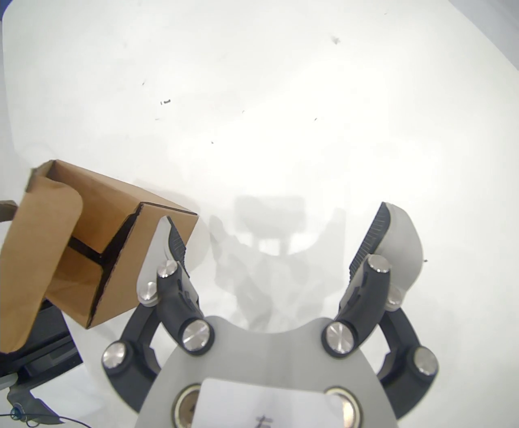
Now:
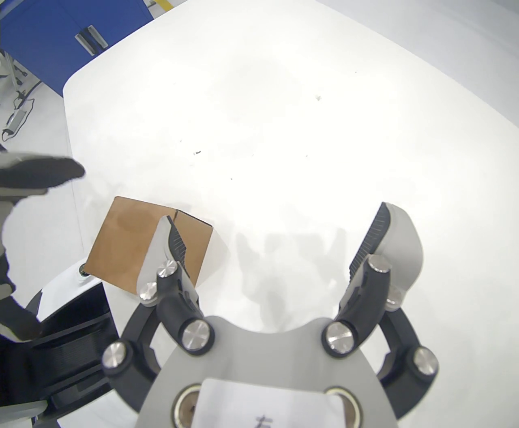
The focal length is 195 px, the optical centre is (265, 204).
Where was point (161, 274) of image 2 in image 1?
on the gripper
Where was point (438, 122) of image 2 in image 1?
[477, 95]
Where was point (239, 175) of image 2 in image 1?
[224, 139]
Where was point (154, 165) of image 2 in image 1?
[107, 118]
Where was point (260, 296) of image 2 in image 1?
[244, 300]
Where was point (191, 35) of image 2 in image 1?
out of view
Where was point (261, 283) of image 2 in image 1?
[246, 284]
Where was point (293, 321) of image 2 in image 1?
[284, 330]
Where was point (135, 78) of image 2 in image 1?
out of view
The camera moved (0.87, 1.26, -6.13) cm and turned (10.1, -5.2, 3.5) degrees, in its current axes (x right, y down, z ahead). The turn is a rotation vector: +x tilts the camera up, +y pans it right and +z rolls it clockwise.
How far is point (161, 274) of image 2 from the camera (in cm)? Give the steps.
Same point in image 1: it moves with the camera, so can't triangulate
Estimated depth ≈ 7.6 cm
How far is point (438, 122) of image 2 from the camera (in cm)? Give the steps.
Same point in image 1: (477, 95)
Lens distortion: too large to triangulate
Estimated depth ≈ 25.8 cm
